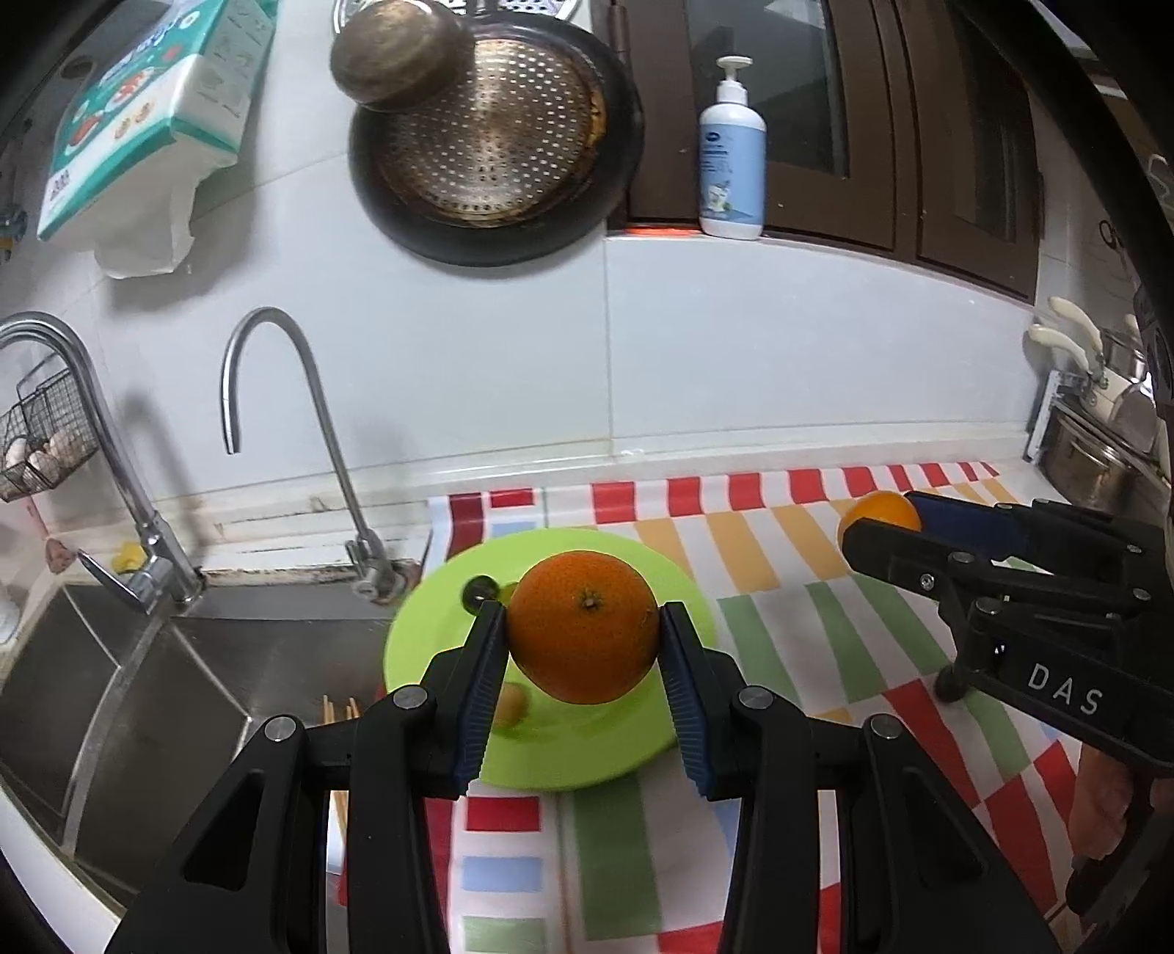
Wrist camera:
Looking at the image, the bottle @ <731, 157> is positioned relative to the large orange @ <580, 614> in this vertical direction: up.
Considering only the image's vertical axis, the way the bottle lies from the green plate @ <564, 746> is up.
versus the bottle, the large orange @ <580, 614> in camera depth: closer
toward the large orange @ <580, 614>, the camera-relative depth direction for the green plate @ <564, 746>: closer
